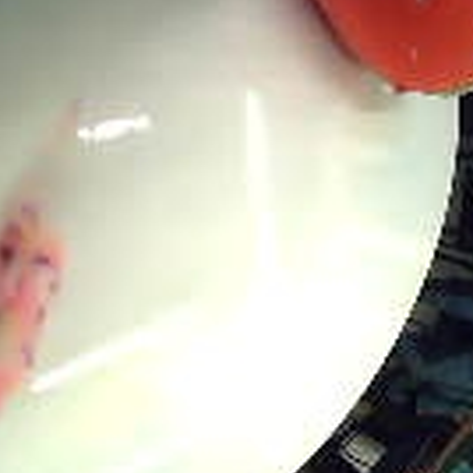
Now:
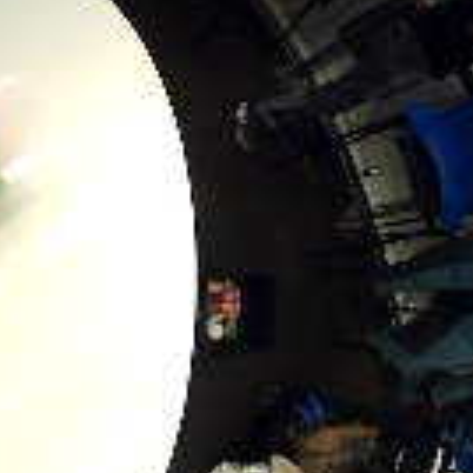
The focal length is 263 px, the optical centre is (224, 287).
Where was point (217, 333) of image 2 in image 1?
hidden
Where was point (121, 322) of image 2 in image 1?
[408, 260]
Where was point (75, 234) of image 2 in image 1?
[418, 165]
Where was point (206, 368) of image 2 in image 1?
hidden
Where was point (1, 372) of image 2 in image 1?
[341, 273]
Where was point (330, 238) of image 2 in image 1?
hidden
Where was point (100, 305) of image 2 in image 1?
[408, 238]
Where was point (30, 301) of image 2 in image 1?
[385, 207]
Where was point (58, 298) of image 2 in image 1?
[397, 216]
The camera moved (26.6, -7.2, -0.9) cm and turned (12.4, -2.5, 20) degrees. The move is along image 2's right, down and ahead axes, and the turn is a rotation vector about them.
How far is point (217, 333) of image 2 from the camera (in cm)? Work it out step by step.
In image 1: hidden, so can't triangulate
Depth ≈ 106.5 cm
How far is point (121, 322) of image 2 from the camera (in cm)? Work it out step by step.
In image 1: (408, 260)
Lens distortion: too large to triangulate
Depth ≈ 22.8 cm
